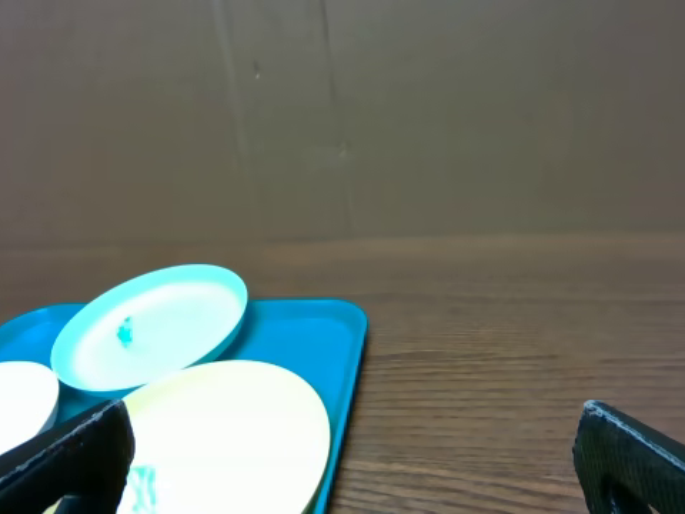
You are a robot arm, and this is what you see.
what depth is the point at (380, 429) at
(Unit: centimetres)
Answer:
33.1
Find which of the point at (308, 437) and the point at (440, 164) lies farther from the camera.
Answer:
point at (440, 164)
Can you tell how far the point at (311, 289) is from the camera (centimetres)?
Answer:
52.3
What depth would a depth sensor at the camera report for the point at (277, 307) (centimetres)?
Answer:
47.8
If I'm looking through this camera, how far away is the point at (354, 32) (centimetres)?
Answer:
54.4
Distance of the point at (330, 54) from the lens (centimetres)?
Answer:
56.2
